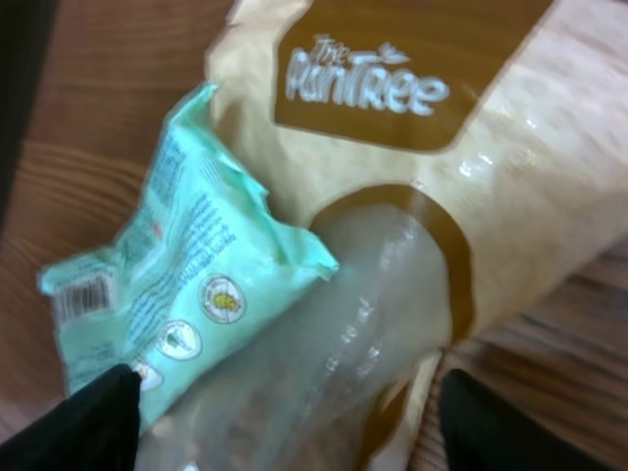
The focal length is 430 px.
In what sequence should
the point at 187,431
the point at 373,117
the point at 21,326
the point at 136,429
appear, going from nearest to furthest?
the point at 136,429
the point at 373,117
the point at 187,431
the point at 21,326

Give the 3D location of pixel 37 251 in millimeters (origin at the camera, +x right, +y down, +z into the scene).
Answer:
(-178, 10, 265)

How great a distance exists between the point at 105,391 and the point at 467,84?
97 millimetres

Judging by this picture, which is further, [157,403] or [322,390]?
[157,403]

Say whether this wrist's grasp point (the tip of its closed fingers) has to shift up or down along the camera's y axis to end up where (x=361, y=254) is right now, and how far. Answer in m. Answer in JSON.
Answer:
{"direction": "up", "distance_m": 0.030}

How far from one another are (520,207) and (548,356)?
4.8cm

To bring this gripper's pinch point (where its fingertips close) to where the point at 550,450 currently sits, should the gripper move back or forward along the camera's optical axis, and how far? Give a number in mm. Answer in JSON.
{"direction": "back", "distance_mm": 32}

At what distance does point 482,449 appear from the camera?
2.81 inches

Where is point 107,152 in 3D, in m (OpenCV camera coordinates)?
(-0.117, -0.047, 0.235)

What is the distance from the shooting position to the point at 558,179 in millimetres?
91

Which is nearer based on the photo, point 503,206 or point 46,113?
point 503,206

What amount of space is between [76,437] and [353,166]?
82 millimetres

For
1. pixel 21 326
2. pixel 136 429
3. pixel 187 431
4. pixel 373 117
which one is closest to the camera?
pixel 136 429

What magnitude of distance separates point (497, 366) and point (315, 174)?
0.243 feet

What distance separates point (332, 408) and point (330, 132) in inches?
2.75

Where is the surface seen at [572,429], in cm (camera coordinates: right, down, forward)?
(6.6, 4.9, 10.9)

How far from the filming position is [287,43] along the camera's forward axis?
0.429 ft

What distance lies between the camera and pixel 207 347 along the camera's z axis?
0.384 ft

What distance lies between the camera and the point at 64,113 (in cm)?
26.7

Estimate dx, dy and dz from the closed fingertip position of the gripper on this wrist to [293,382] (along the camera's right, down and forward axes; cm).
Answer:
(-0.2, 0.1, 0.6)

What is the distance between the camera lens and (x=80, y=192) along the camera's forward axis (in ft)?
0.81

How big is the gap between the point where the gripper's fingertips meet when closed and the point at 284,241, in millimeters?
36

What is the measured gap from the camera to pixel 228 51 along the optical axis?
0.15m

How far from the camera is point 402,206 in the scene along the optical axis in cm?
9.3

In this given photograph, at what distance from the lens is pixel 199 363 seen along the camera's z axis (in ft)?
0.40

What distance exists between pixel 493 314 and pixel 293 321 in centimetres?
4.9
